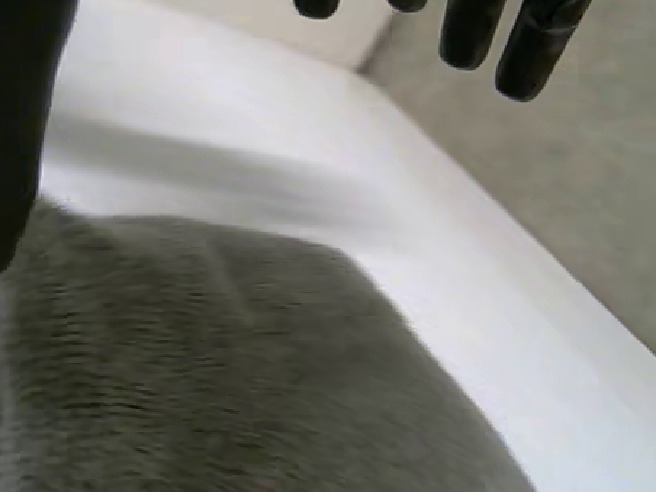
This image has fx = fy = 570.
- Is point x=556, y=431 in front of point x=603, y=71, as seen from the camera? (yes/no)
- yes
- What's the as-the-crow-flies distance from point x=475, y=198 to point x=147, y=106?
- The distance from point x=475, y=198 to point x=147, y=106 is 17 inches.
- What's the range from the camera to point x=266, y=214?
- The distance from the camera to point x=266, y=214 is 18 inches.
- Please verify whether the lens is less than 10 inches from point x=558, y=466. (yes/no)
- no
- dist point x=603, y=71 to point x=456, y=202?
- Taking depth into account, point x=603, y=71 and point x=456, y=202 are 9 inches apart.
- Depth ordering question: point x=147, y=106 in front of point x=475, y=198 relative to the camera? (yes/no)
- yes
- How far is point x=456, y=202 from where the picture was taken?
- In camera coordinates, point x=456, y=202 has a depth of 27 inches.
